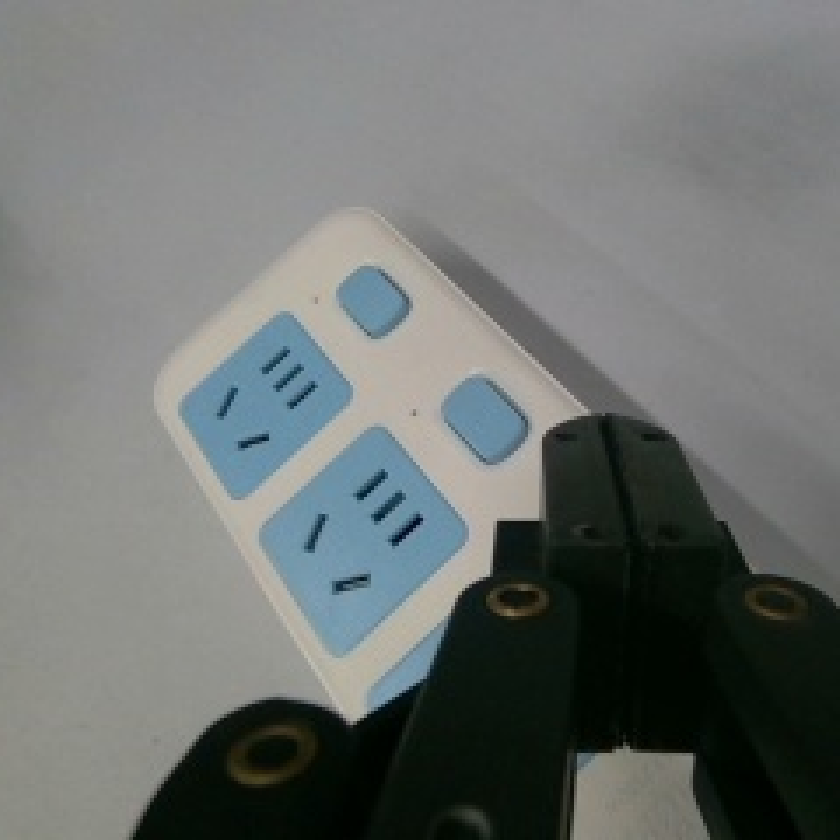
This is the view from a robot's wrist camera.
Question: Do you know how wide the blue button located at (481, 411) is in centimetres? Just the number.
Answer: 1.1

Question: How far away from the viewer does the blue button located at (481, 411) sit in centimetres? Just the number.
Answer: 14.9

